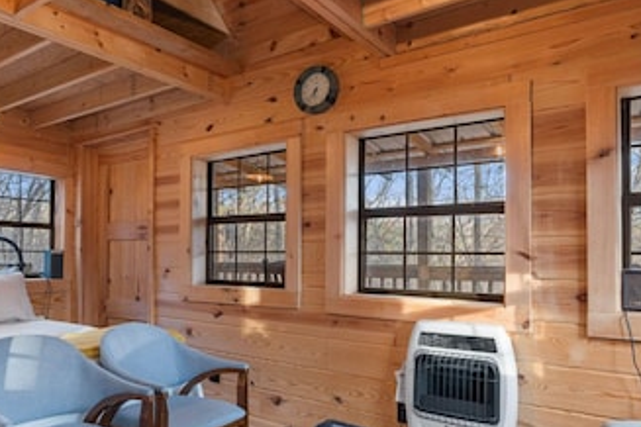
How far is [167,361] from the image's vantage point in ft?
8.45

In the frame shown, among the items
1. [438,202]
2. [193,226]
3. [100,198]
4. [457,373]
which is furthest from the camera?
[100,198]

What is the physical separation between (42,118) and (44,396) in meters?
2.89

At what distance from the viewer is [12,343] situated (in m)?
1.94

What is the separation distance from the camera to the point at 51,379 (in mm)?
2039

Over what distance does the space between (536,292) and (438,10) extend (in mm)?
1483

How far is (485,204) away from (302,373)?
4.56 feet

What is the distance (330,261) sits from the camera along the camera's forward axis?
10.1ft

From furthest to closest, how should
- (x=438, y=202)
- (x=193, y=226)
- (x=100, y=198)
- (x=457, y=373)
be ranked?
(x=100, y=198), (x=193, y=226), (x=438, y=202), (x=457, y=373)

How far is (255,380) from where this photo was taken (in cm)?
327

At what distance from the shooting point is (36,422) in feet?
6.43

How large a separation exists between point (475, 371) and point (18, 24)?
262cm

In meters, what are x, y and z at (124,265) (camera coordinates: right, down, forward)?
(-1.71, 0.45, 4.26)

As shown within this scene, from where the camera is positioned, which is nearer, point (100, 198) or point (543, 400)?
point (543, 400)

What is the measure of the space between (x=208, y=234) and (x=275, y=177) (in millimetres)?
677

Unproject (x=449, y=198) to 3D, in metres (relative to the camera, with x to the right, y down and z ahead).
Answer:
(0.66, -0.06, 3.00)

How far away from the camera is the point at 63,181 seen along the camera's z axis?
4.45 meters

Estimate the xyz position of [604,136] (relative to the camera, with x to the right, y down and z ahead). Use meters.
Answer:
(1.15, -0.31, 2.49)

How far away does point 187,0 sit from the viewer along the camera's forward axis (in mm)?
3238

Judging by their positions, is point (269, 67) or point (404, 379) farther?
point (269, 67)

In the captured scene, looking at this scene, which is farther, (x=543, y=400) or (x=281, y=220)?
(x=281, y=220)

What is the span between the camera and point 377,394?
288cm

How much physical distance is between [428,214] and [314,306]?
829 mm
